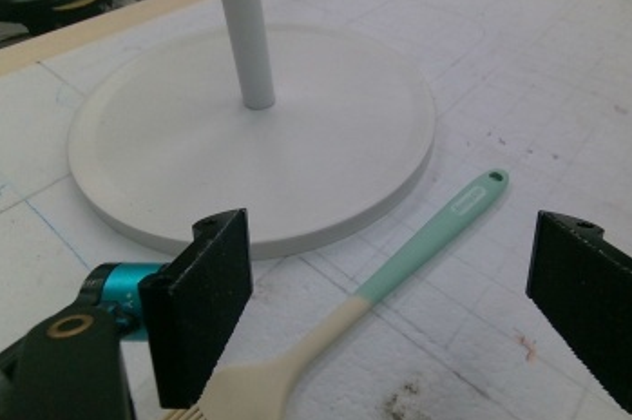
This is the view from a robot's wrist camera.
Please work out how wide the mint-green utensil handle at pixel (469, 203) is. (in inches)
It measures about 0.5 inches.
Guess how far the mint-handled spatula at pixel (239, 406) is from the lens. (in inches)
It's about 5.2 inches away.
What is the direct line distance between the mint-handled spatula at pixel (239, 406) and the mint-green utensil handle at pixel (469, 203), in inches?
About 5.2 inches apart.
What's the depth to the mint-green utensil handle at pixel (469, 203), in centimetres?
Approximately 19.2 centimetres.
